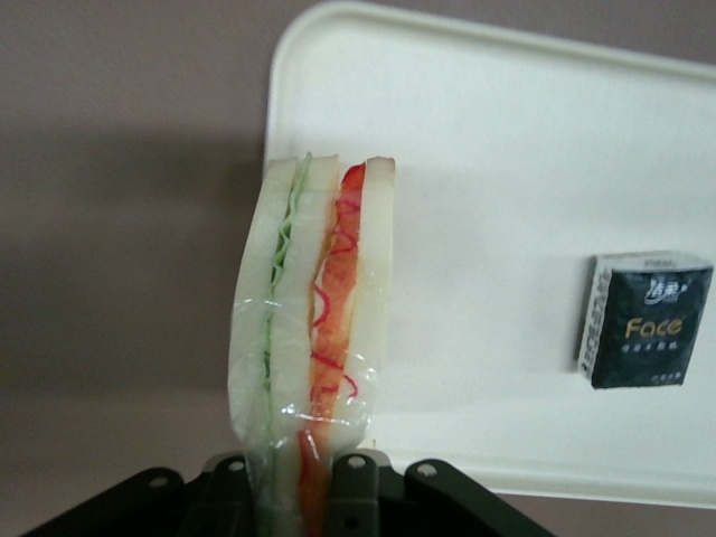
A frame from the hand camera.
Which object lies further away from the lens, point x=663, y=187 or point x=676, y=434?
point x=676, y=434
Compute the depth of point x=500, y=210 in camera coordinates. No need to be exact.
23 cm
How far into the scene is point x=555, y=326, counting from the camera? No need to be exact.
26 cm
